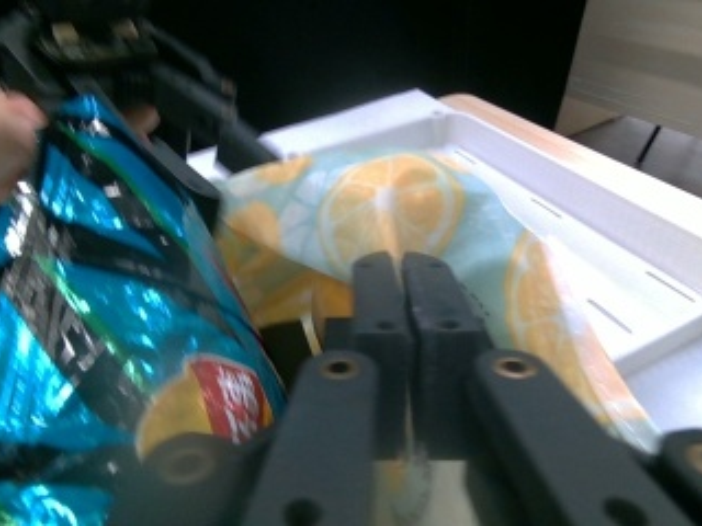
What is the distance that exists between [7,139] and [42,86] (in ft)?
0.121

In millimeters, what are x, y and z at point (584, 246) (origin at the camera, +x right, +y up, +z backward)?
(176, 12, -357)

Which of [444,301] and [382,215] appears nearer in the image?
[444,301]

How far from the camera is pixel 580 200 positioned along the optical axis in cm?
37.8

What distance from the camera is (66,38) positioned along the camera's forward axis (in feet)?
0.657

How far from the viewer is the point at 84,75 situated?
0.666ft

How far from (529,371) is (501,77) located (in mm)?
1303

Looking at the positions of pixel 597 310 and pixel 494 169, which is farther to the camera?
pixel 494 169

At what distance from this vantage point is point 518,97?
4.173 ft

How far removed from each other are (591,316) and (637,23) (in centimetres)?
145.6

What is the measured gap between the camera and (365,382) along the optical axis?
6.5 cm

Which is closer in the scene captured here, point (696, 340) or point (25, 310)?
point (25, 310)

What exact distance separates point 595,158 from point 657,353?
0.975 ft

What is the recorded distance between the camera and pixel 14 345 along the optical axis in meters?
0.080

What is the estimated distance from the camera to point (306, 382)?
6.5cm

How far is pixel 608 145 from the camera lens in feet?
5.853

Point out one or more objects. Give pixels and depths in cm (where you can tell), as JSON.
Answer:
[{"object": "chip bag", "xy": [75, 286]}, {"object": "cloth", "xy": [385, 207], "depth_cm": 12.5}]

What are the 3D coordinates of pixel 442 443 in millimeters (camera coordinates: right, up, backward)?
(15, -29, -76)
